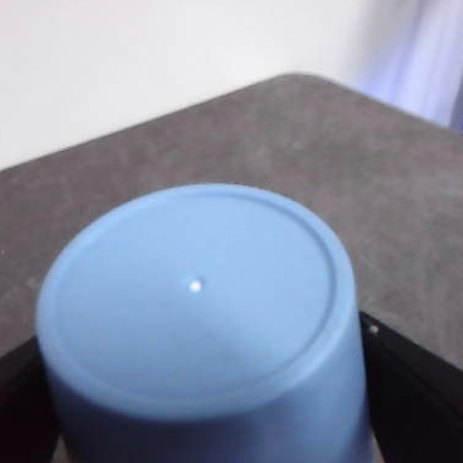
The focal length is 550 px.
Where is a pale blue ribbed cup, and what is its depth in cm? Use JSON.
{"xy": [199, 329], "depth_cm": 9.0}
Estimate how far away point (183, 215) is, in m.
0.109
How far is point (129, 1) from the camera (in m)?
0.641
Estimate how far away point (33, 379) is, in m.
0.104
